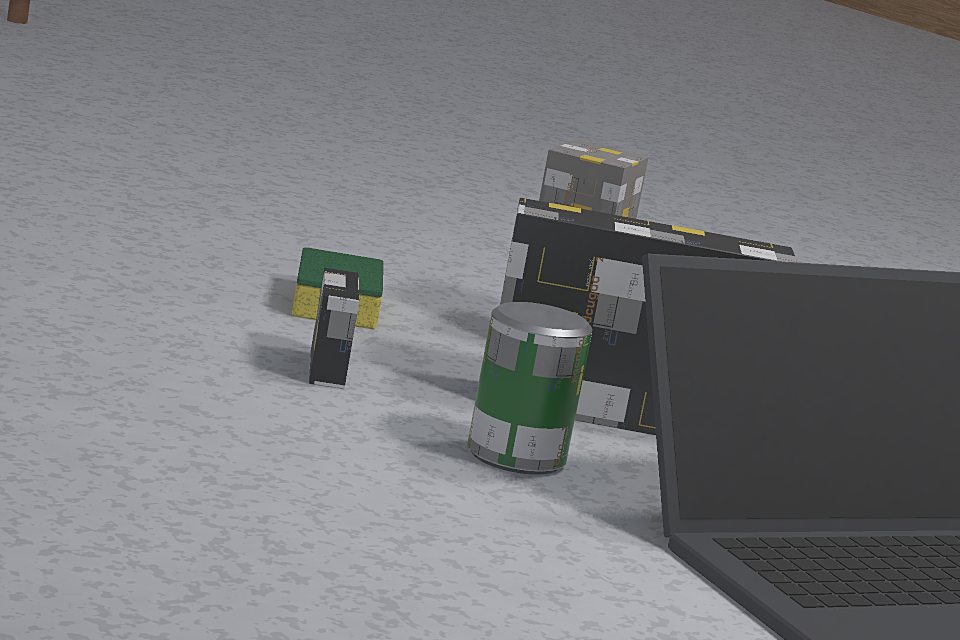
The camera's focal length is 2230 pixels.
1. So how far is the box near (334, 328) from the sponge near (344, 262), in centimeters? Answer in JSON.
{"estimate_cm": 26}
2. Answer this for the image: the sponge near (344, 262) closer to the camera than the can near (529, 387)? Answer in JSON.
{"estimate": false}
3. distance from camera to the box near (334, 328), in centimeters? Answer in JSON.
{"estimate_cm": 171}
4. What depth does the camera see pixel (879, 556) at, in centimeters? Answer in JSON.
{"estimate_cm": 153}
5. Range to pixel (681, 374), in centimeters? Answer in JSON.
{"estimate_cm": 153}
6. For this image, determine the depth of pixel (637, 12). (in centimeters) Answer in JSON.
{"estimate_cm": 453}
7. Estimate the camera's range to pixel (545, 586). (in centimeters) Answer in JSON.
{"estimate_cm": 140}
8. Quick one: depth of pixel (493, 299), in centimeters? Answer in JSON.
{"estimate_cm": 207}
